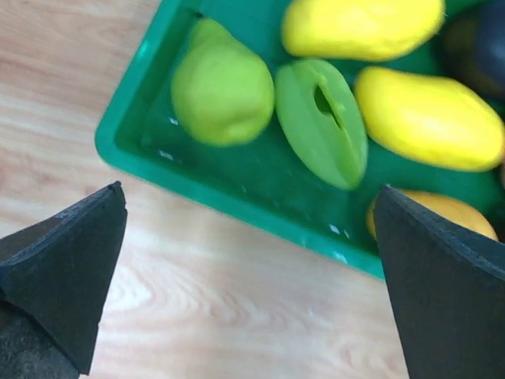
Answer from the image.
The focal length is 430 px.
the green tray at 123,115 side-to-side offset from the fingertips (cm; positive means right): -7.9
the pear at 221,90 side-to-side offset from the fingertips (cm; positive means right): -2.0
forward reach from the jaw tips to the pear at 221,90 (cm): 11.5
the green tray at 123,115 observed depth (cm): 26.2
